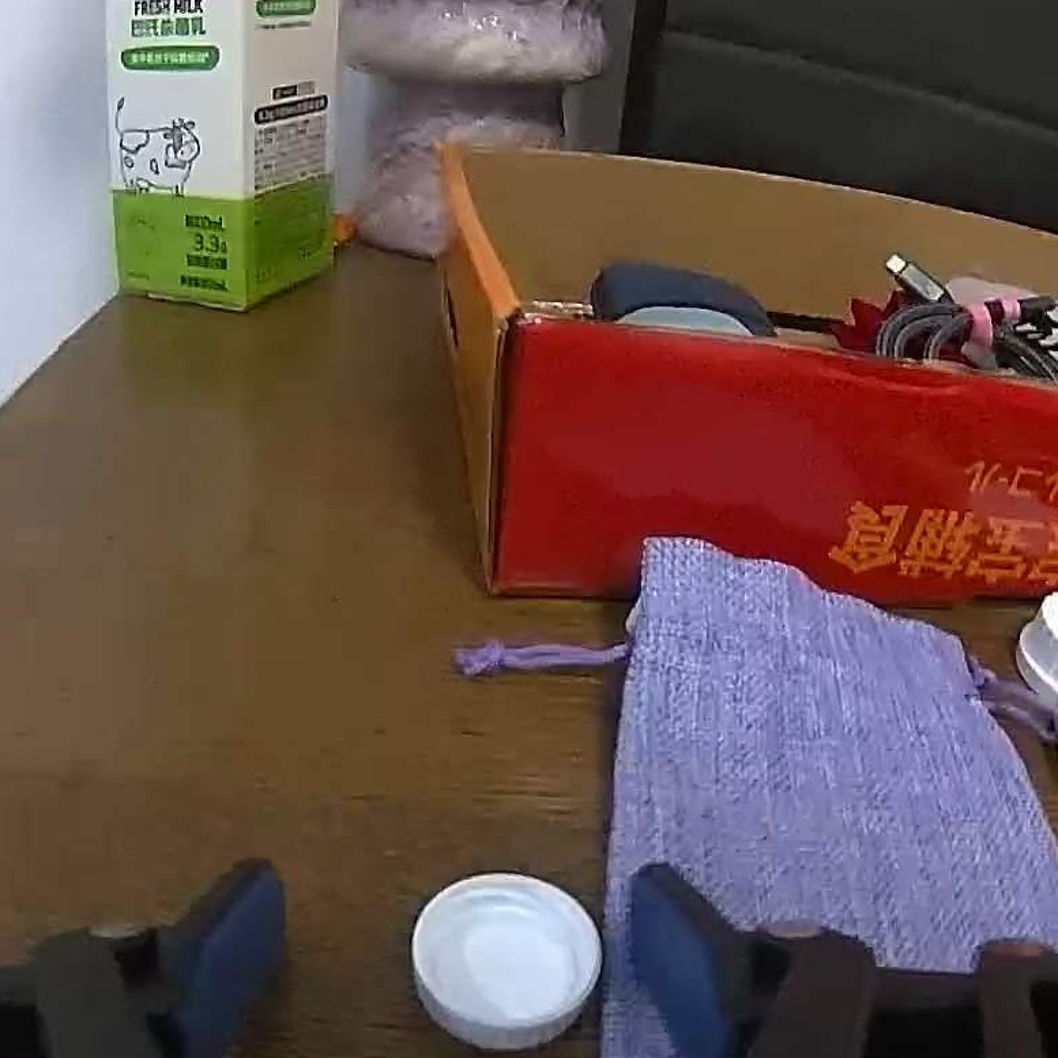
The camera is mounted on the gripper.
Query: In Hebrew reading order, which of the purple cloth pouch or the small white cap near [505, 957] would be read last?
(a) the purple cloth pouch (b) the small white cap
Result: b
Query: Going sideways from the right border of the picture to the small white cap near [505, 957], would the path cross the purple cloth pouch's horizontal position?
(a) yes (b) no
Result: a
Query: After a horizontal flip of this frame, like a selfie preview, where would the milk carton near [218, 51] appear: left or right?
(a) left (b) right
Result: b
